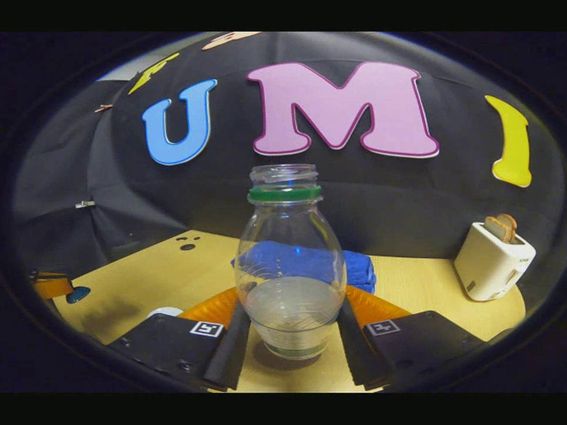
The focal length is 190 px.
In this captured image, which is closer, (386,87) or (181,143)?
(386,87)

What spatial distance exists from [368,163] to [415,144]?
0.112m

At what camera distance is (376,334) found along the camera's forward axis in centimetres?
6.0

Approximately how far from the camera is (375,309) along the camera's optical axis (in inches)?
3.46

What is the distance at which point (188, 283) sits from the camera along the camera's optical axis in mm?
376

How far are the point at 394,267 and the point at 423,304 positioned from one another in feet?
0.496

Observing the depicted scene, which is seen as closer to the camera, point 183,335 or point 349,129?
point 183,335

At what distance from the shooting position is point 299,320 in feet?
0.289

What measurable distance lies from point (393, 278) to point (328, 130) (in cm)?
39.0

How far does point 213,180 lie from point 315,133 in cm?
29.6

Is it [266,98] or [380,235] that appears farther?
[380,235]

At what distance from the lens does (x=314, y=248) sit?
8.8 centimetres

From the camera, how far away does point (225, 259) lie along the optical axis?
0.485m

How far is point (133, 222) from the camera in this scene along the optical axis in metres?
0.580

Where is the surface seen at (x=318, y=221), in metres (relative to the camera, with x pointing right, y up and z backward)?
(0.017, -0.005, -0.092)

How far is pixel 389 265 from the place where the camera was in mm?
403

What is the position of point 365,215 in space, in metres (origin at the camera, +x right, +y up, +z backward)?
(0.183, -0.006, -0.390)

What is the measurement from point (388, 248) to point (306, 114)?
15.91 inches

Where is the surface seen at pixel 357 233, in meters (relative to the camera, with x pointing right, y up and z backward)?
(0.177, -0.057, -0.423)

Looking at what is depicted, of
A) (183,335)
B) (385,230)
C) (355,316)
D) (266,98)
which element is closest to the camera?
(183,335)

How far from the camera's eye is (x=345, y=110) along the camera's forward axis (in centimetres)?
29.3

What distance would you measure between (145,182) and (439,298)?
966 millimetres

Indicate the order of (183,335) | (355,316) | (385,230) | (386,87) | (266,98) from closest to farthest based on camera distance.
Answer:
(183,335)
(355,316)
(386,87)
(266,98)
(385,230)
